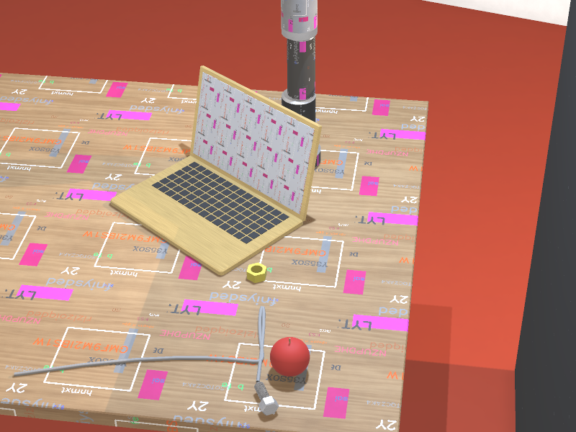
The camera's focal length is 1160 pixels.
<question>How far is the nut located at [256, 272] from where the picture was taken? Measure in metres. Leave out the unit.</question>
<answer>2.05</answer>
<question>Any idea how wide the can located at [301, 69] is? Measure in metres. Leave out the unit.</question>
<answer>0.05</answer>
